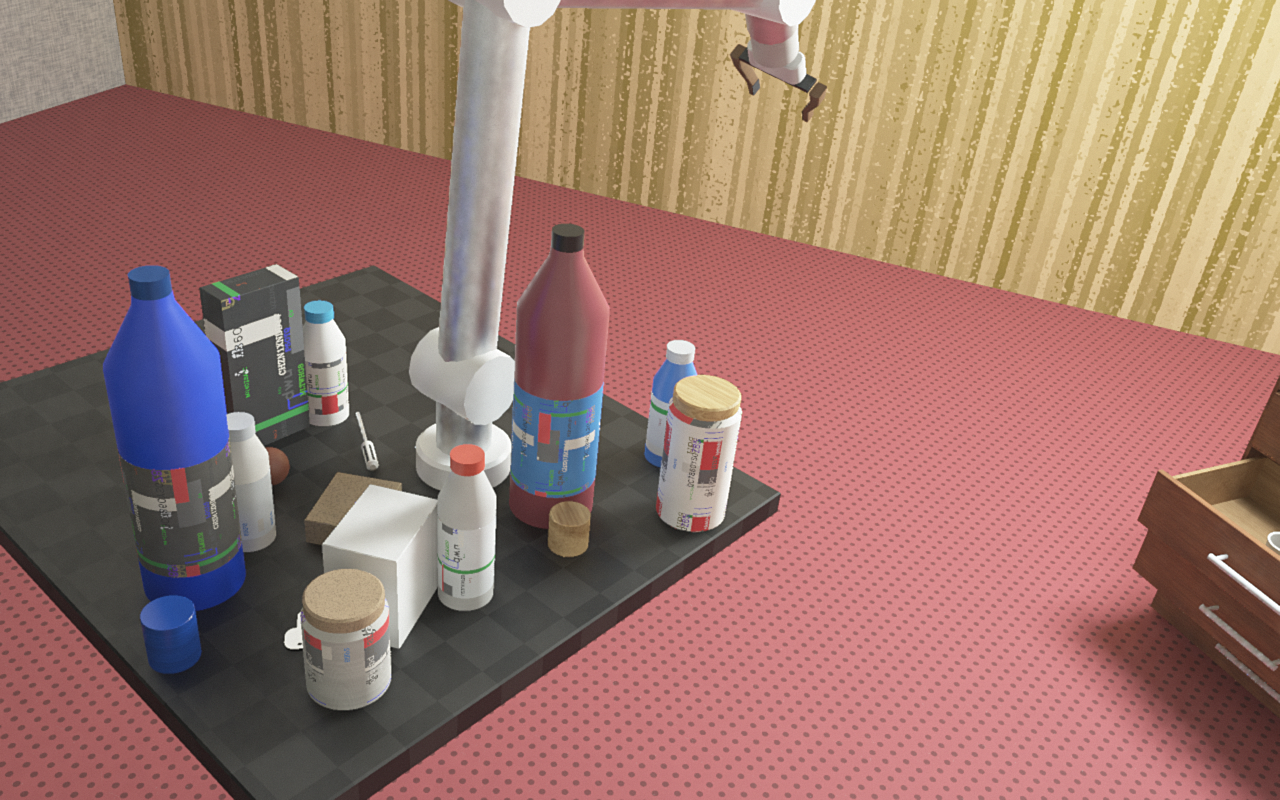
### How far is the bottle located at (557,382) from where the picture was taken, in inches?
approximately 41.1 inches

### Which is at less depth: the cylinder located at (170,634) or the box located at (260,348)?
the cylinder

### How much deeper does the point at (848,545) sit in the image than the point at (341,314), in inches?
approximately 37.7 inches

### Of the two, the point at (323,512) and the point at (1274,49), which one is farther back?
the point at (1274,49)

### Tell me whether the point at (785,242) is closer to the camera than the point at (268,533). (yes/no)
no

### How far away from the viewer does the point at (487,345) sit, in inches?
approximately 43.8 inches

